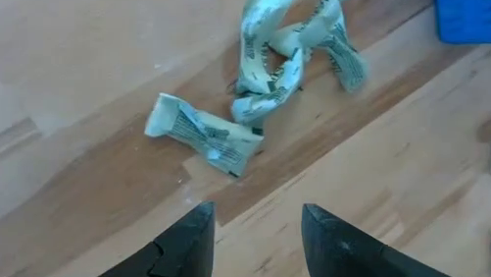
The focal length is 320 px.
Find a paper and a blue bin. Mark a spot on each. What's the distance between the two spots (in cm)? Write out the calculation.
Paper: at (223, 140), depth: about 16.5 cm
Blue bin: at (487, 14), depth: about 18.0 cm
Difference in the image plane: about 16.8 cm
Depth difference = 18.0 - 16.5 = 1.5 cm
Distance = sqrt(difference in the image plane^2 + depth difference^2) = sqrt(16.8^2 + 1.5^2) = 16.9 cm
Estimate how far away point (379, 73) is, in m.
0.205
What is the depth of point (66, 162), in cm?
14.9
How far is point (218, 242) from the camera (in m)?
0.182
